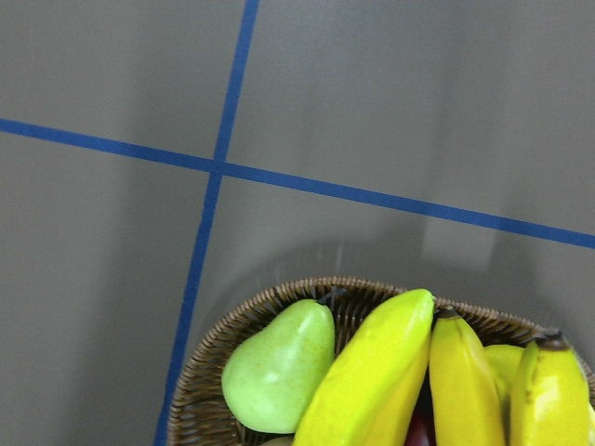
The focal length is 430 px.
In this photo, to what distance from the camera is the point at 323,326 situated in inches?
11.14

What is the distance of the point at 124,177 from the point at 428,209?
23.8 cm

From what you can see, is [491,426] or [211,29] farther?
[211,29]

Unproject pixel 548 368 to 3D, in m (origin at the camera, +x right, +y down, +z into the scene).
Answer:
(0.131, 0.077, 0.224)

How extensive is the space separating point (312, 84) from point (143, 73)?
0.430ft

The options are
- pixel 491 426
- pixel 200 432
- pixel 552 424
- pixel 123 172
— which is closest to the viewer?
pixel 552 424

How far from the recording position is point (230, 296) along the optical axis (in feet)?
1.11

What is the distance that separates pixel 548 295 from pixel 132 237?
32.7 centimetres

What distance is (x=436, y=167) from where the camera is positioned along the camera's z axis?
0.33m

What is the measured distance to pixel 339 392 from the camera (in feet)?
0.81

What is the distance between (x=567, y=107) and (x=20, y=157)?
0.42 m

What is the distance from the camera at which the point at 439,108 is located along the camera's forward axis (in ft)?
1.07

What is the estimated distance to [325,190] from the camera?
332 mm

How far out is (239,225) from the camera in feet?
1.10

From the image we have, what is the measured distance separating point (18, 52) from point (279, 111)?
0.689 ft

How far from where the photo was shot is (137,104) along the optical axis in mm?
333

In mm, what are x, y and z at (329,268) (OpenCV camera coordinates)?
(25, 37, 336)

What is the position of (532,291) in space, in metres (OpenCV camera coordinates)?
(0.181, 0.054, 0.331)

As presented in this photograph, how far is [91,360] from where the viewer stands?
0.34 meters

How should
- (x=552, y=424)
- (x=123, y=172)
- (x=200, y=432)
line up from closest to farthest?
(x=552, y=424) < (x=200, y=432) < (x=123, y=172)

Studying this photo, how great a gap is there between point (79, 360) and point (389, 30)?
0.36 m

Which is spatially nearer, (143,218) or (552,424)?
(552,424)
